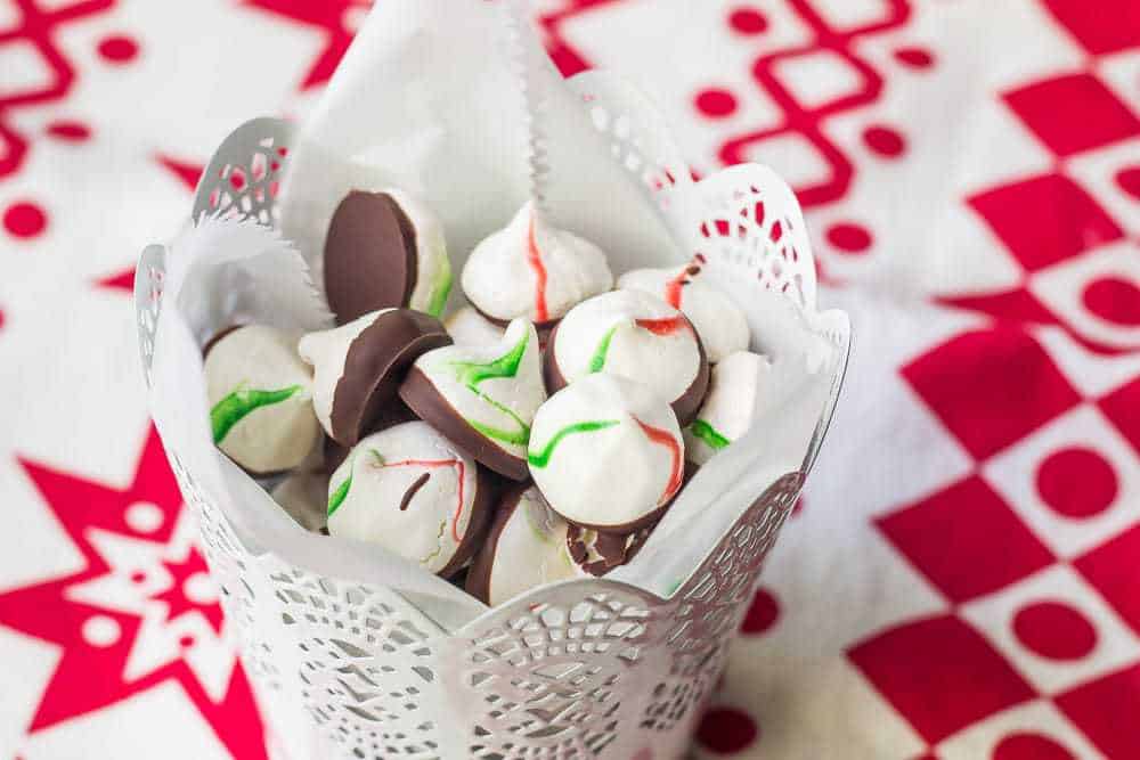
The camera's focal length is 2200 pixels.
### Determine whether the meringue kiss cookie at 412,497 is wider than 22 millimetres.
Yes

